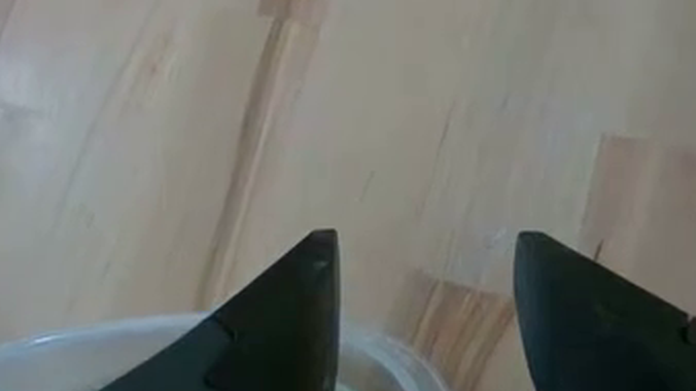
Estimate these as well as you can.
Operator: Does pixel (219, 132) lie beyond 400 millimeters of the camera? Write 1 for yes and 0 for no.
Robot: 0
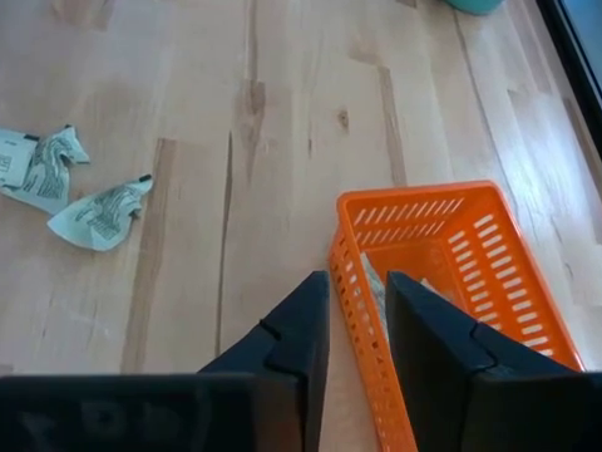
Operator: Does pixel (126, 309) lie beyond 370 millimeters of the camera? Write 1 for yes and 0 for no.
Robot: 0
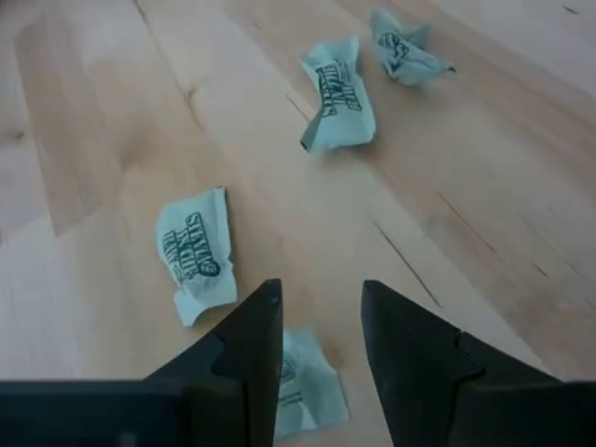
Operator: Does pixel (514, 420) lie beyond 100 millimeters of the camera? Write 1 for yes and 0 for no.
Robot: 0
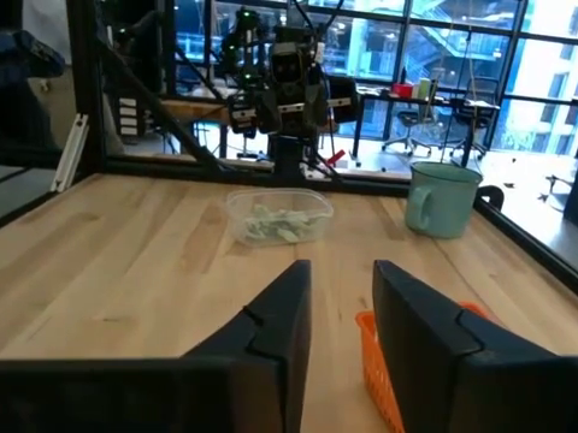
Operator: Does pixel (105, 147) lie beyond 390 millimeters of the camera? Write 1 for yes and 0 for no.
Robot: 1
